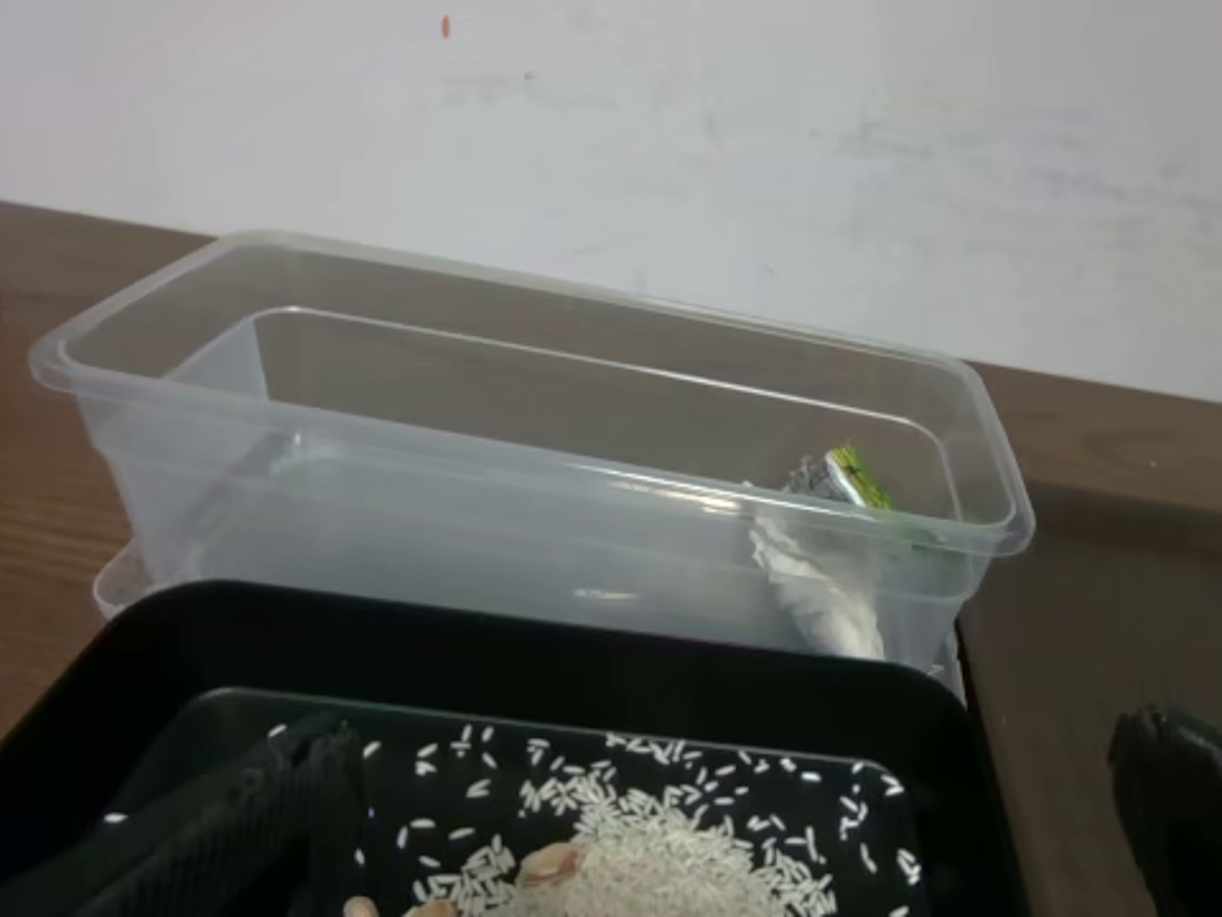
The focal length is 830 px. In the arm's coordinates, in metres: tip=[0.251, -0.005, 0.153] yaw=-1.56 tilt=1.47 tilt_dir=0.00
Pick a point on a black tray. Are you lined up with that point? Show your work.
Black tray: pixel (227, 658)
Going straight down, the gripper lands: below the picture
Offset right in the picture ≈ -0.141 m
Offset up in the picture ≈ 0.130 m
Picture right, in the arm's axes = (cos(yaw), sin(yaw)) = (cos(-1.56), sin(-1.56)) = (0.011, -1.000)
Picture up, in the arm's axes = (-sin(yaw), cos(yaw)) = (1.000, 0.011)
Move = offset right * picture right + offset up * picture up = -0.141 * (0.011, -1.000) + 0.130 * (1.000, 0.011) = (0.128, 0.142) m
Goal = tip + move = (0.251, -0.005) + (0.128, 0.142) = (0.379, 0.137) m
Length of the move = sqrt(0.128^2 + 0.142^2) = 0.191 m
Lined up (within 0.02 m)? 0.191 >= 0.02, so no
